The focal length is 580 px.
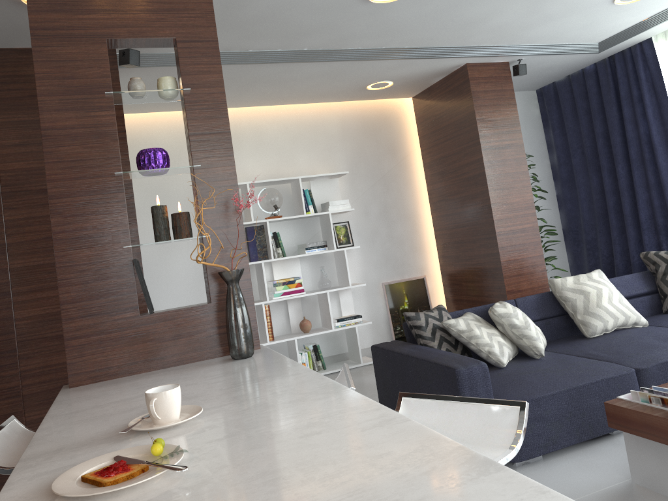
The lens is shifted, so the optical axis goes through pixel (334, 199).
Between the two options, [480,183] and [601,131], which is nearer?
[480,183]

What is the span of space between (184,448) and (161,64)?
10.6 ft

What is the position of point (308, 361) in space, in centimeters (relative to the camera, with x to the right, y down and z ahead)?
(-23, 146, 519)

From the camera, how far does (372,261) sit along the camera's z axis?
5.80 meters

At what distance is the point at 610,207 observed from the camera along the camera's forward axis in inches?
227

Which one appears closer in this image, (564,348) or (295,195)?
(564,348)

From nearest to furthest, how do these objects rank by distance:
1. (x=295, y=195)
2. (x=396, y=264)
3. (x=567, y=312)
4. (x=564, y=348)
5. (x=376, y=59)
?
(x=564, y=348)
(x=567, y=312)
(x=376, y=59)
(x=295, y=195)
(x=396, y=264)

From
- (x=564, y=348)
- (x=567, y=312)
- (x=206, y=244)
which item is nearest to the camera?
(x=206, y=244)

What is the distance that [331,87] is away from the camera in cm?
520

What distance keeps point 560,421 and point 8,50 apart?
11.8 feet

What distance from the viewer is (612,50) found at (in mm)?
5397

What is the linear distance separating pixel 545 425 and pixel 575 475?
24 centimetres

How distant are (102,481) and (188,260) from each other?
14.0 feet

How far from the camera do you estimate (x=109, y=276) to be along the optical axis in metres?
2.23

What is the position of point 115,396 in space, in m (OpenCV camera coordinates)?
(-0.70, 0.64, 1.85)

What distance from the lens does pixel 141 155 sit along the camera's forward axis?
2.35 metres

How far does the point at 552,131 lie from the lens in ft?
21.0

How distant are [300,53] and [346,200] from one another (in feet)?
5.70

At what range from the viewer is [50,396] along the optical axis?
126 inches

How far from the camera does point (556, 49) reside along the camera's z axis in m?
5.08

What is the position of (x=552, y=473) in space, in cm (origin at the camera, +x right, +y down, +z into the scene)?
(96, 121, 254)

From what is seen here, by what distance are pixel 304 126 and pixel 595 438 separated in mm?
3809

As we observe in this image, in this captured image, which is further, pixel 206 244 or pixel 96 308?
pixel 206 244
